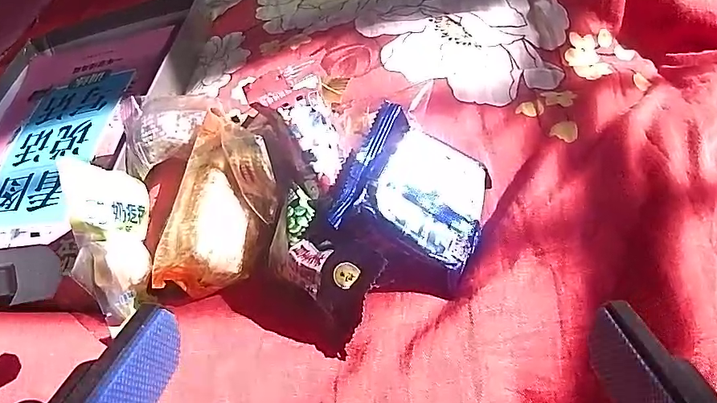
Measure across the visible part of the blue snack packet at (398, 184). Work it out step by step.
True span: about 6.4 cm
Edge pixels: (347, 161), (480, 222)
Span in pixels = sqrt((480 - 347)^2 + (222 - 161)^2) = 146 px
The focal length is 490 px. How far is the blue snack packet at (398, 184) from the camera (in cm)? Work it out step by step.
Depth = focal length * true span / span in pixels = 490 * 6.4 / 146 = 21.5 cm
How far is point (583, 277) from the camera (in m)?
0.20
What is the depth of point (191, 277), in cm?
21.3
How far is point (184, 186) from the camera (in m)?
0.24
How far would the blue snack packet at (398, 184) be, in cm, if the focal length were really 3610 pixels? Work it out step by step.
Depth = focal length * true span / span in pixels = 3610 * 6.4 / 146 = 158.2 cm
